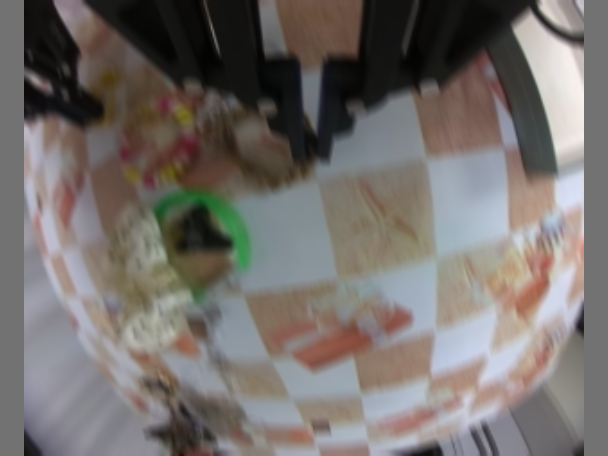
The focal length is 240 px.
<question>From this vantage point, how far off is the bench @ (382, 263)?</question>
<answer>17.2 cm</answer>
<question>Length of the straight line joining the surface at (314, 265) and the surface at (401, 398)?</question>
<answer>21.3 cm</answer>
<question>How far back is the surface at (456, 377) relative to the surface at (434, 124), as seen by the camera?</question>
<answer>6.5 cm</answer>
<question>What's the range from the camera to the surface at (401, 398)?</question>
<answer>21.6 cm</answer>
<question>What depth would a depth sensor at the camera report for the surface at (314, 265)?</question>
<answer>17.7 cm</answer>
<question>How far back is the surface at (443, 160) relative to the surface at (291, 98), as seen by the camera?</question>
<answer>7.6 cm</answer>
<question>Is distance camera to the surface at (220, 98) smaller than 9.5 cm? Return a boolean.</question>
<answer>false</answer>
